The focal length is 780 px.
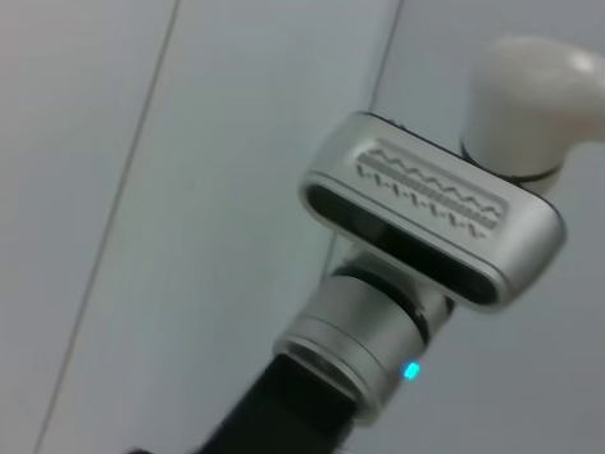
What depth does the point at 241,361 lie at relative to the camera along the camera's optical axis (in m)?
0.832

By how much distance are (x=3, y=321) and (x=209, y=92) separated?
265mm

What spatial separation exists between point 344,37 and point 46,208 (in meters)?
0.416

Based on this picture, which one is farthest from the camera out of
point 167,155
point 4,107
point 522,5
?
point 522,5

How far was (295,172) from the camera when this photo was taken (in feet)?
2.745

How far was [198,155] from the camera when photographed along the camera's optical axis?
0.695 m

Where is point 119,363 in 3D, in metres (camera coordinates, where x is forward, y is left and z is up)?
(0.670, 0.159, -0.119)

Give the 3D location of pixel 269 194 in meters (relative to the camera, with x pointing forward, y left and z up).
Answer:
(0.804, 0.034, 0.034)

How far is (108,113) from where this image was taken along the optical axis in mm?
593

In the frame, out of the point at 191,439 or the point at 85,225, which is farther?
the point at 191,439

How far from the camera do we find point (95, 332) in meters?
0.635

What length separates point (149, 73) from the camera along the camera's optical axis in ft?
2.037

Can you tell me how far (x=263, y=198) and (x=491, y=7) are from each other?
1.164 feet

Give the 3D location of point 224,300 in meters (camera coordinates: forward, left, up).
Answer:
(0.781, 0.078, -0.074)

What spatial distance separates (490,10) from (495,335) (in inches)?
14.45

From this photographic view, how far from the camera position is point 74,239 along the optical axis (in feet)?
1.945

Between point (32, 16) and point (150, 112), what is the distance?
0.446 feet

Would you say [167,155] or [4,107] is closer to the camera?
[4,107]

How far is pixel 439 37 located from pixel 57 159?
0.524 m

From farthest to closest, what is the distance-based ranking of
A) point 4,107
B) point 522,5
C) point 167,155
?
point 522,5 > point 167,155 > point 4,107

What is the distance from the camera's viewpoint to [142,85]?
0.617m

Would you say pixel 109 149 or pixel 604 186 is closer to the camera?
pixel 109 149

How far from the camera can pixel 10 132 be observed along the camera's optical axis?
0.525 meters
